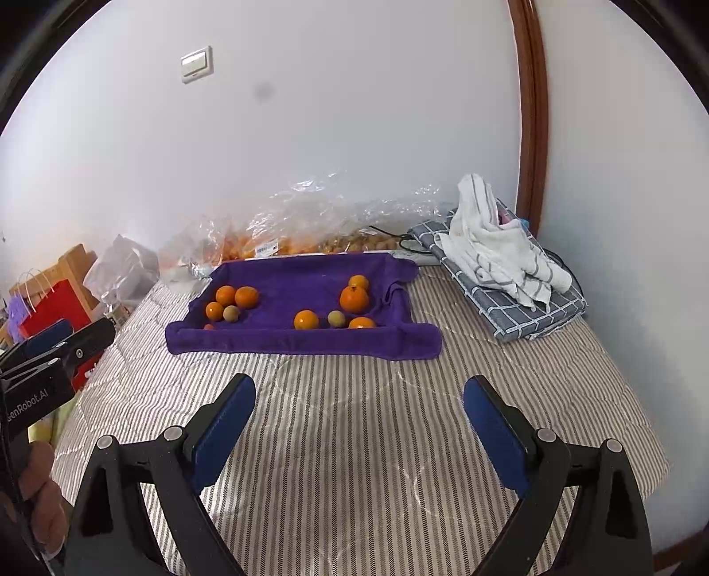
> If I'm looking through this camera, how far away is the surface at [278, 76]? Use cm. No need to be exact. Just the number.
43
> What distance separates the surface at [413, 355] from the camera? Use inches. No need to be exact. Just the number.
13
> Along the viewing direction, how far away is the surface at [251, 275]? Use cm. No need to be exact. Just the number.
50
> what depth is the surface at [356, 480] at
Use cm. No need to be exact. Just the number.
21
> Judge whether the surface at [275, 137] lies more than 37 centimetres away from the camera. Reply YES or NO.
YES
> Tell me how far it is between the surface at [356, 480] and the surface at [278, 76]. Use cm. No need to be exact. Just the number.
71
